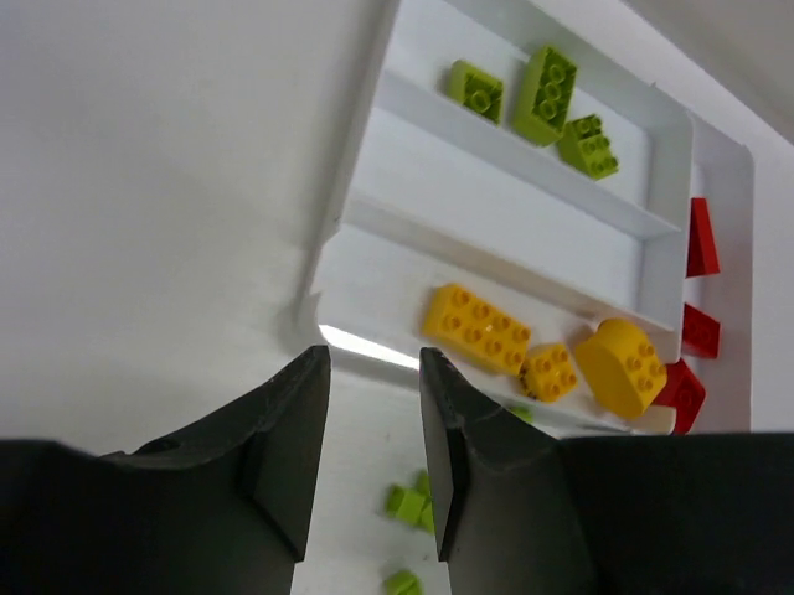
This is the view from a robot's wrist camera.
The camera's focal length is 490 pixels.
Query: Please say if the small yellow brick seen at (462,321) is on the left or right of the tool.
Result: right
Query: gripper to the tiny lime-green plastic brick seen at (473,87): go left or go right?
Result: right
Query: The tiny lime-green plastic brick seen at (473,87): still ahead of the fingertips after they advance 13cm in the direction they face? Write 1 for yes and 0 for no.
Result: 1
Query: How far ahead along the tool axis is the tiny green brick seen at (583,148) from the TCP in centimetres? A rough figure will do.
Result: 23cm
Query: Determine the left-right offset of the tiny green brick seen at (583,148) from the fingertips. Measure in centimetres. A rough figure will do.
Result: right: 14cm
